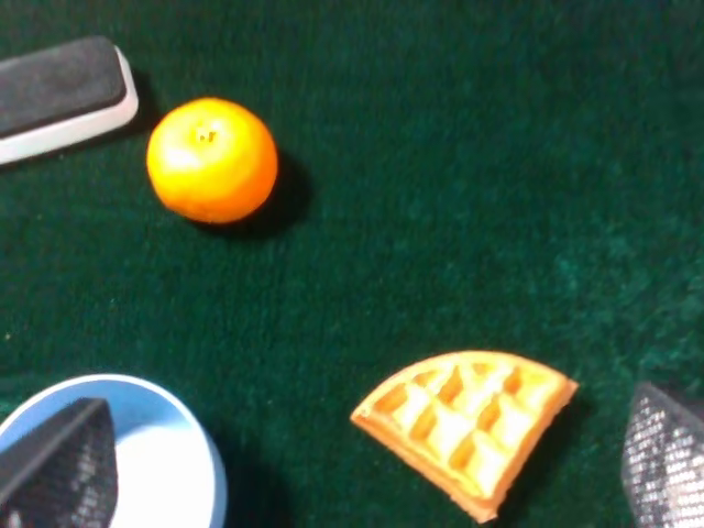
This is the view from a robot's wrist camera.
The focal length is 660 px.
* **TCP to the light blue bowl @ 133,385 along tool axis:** 18.0 centimeters
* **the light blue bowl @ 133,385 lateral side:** left
